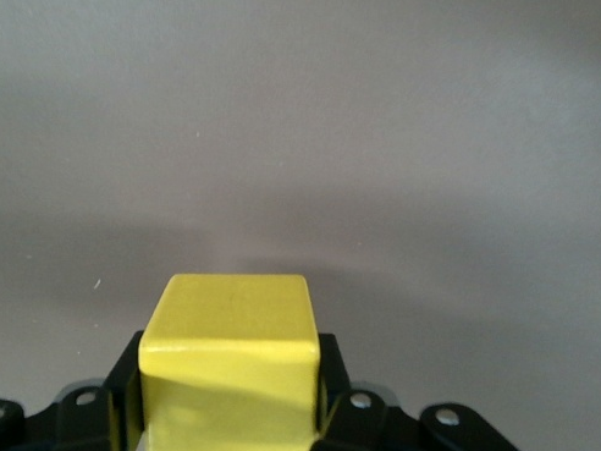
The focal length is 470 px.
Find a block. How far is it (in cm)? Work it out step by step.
Pixel: (230, 363)
Edge pixels: (141, 376), (320, 376)
Span in pixels = 320 − 141 = 179 px
True span ≈ 4.9 cm
Distance = focal length × true span / span in pixels = 470 × 4.9 / 179 = 12.9 cm
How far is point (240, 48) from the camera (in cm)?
23.9
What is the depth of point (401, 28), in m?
0.237
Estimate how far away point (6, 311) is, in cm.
26.7
